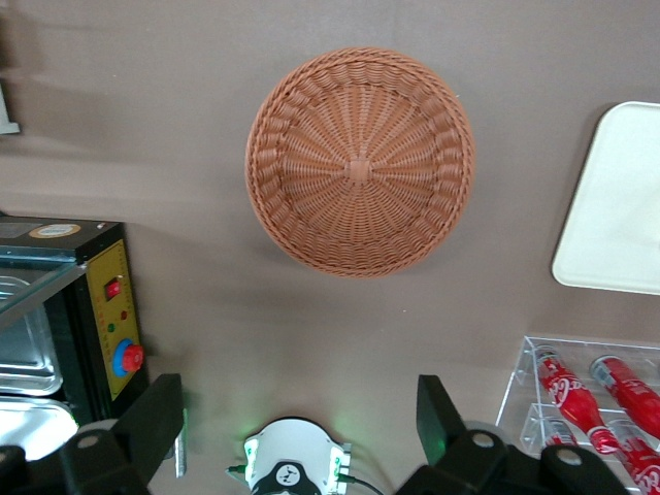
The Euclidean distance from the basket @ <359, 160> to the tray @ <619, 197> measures 374 millimetres.
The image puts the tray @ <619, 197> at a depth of 564 millimetres.
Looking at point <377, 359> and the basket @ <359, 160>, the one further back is point <377, 359>.
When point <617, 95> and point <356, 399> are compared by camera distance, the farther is point <356, 399>.
